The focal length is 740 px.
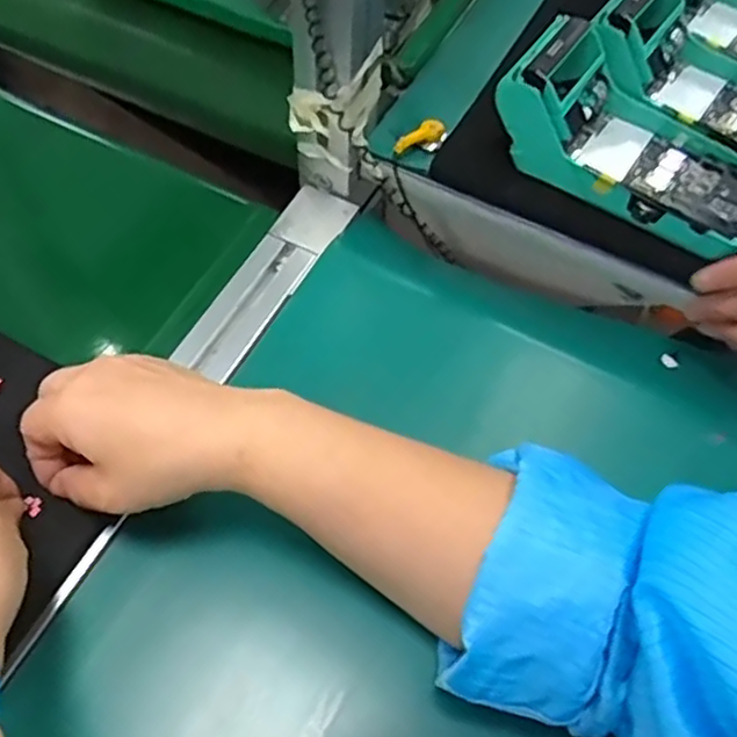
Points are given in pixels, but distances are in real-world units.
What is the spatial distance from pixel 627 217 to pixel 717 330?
0.087 meters

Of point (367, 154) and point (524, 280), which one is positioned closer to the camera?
point (367, 154)

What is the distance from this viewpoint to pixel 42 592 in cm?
37.3

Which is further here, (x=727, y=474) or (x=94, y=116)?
(x=94, y=116)

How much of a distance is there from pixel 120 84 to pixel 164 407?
410 millimetres

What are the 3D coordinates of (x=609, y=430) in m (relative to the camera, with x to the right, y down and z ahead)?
(0.159, 0.042, 0.498)

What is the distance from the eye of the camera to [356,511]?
0.330 m

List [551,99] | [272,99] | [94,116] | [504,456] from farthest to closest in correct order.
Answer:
[94,116], [272,99], [551,99], [504,456]

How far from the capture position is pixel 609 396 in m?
0.487

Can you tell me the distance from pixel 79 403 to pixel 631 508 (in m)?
0.258

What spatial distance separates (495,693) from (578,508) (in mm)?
87

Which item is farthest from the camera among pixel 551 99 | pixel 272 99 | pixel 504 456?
pixel 272 99

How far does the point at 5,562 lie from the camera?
0.301 metres

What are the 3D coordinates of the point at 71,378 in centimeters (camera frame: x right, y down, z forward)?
(-14.7, 0.5, 35.4)

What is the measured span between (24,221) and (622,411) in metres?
0.661

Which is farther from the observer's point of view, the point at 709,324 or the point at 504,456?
the point at 709,324

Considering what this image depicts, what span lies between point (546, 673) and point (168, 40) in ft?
1.836

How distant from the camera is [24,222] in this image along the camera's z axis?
0.806 meters

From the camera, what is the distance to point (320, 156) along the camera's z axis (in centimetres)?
50.5

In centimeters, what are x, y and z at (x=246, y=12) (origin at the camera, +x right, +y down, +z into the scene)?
(-9.5, -27.2, 57.2)

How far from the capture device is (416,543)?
0.331 meters

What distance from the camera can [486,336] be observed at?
0.509 metres

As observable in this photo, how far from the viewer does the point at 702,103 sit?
528mm
